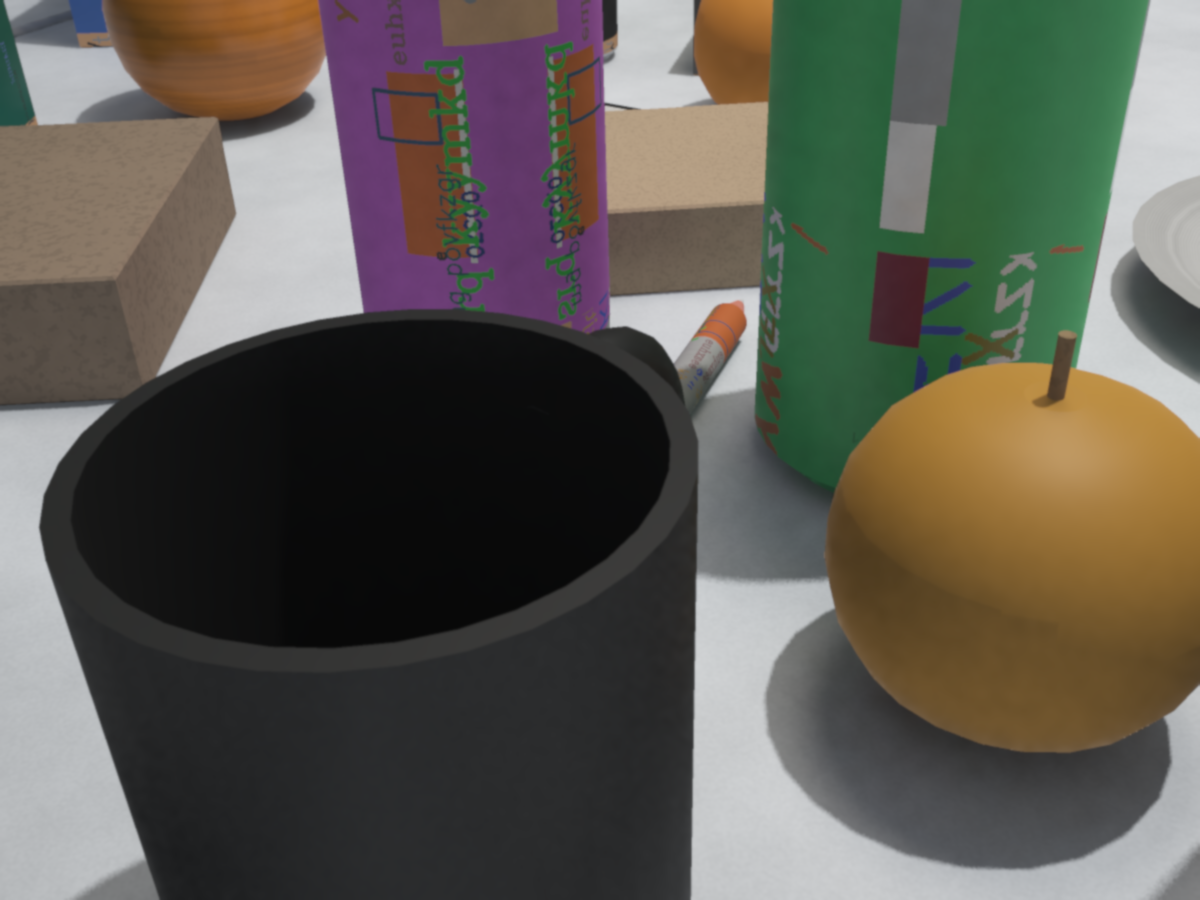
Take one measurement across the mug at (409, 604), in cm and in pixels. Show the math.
Real size ≈ 6.3 cm
Endpoints: (60, 604), (695, 604)
Size in the image = 695 - 60 = 635 px
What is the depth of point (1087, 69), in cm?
20.8
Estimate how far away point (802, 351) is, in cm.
24.7
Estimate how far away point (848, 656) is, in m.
0.22
